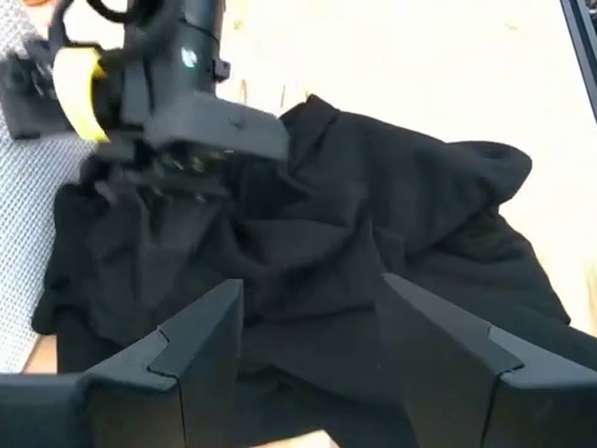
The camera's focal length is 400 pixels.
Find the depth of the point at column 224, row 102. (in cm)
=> It's roughly 17.5 centimetres from the lens.
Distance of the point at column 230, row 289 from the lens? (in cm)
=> 9.5 centimetres or so.
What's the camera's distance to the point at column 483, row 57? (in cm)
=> It's roughly 39.4 centimetres from the lens.
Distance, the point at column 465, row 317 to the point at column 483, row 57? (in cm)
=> Somewhere around 38.7 centimetres.
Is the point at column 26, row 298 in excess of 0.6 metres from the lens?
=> No.
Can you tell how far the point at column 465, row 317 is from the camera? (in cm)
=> Somewhere near 8.1 centimetres.
